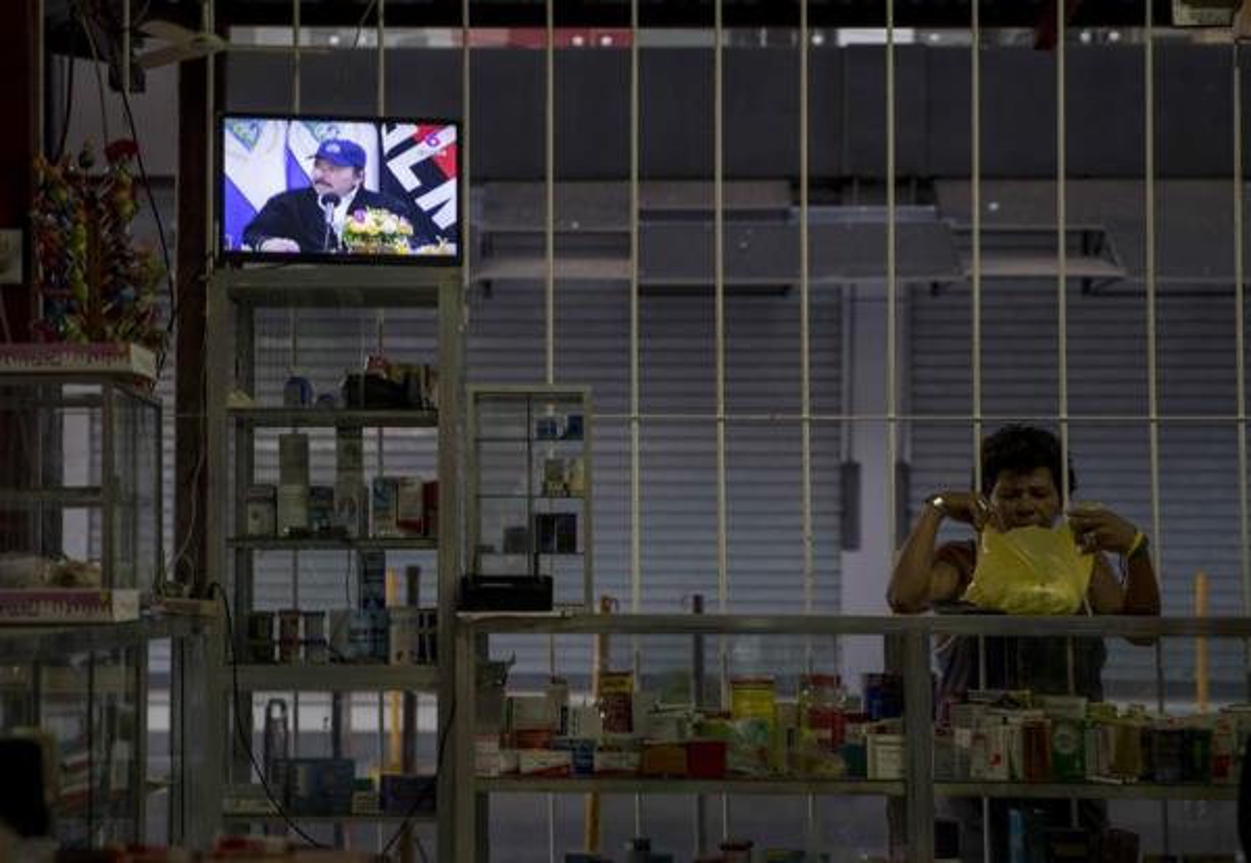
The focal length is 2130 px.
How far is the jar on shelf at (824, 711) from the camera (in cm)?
565.6
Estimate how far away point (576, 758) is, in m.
5.711
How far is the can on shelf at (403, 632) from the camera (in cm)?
593.8
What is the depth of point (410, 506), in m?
6.016
